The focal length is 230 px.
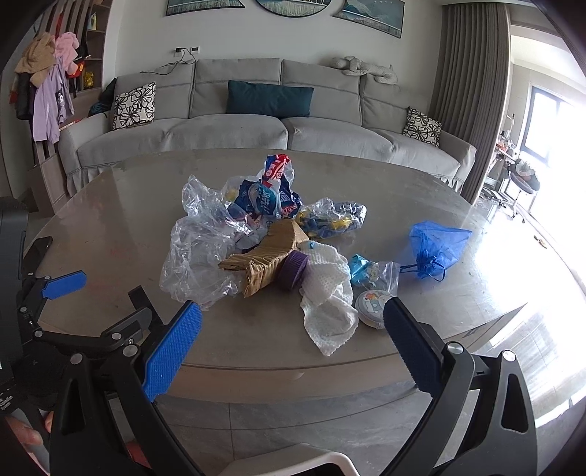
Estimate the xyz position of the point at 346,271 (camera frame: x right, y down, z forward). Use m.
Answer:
(0.062, 0.035, 0.246)

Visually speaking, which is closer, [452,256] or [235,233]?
[235,233]

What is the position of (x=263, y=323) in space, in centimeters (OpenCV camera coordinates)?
(-3.0, 9.0, 23.2)

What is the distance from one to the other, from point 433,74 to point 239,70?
2.213 meters

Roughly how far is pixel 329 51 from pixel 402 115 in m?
0.951

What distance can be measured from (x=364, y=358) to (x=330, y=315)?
0.062 meters

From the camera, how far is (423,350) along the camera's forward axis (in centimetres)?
7.0

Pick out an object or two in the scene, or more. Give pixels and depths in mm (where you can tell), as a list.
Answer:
- blue mesh bag (436, 245)
- small round tin (373, 304): 244 mm
- grey sofa (256, 124): 1229 mm
- purple cap (293, 271): 243 mm
- white paper towel (329, 311): 236 mm
- crumpled clear plastic bag (197, 252)

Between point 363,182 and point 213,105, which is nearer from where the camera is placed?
point 363,182

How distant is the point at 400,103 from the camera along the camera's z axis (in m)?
1.729

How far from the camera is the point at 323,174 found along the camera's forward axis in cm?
58.6

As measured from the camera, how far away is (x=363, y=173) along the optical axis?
2.094 feet

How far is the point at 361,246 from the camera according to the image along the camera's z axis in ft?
1.165

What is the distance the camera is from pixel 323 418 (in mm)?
448

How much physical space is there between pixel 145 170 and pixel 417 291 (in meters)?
0.710

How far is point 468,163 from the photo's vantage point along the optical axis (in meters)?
1.472

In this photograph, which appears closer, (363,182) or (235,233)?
(235,233)

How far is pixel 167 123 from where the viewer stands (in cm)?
123.3
